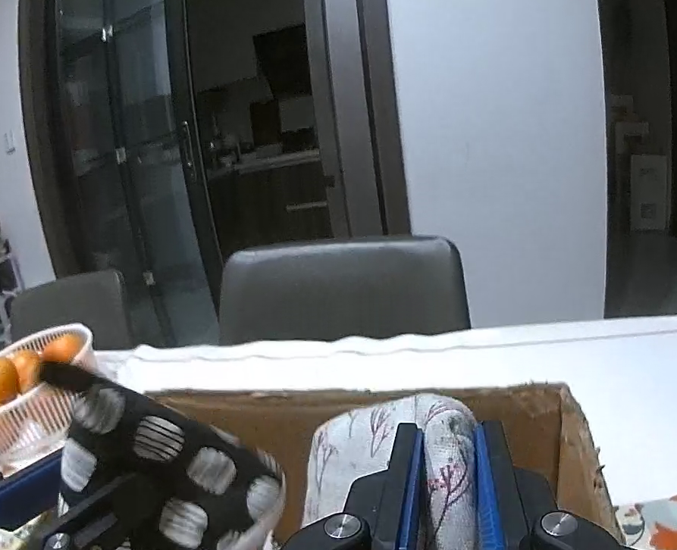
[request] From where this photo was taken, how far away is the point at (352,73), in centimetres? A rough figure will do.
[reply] 138 centimetres.
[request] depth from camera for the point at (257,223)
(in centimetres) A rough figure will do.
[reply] 360 centimetres.
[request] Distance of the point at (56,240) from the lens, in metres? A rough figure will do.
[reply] 1.78 metres.
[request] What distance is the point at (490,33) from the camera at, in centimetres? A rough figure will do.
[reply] 110 centimetres.
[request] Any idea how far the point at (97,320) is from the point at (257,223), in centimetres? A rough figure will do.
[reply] 289 centimetres.
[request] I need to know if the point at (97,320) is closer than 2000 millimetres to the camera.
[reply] Yep.
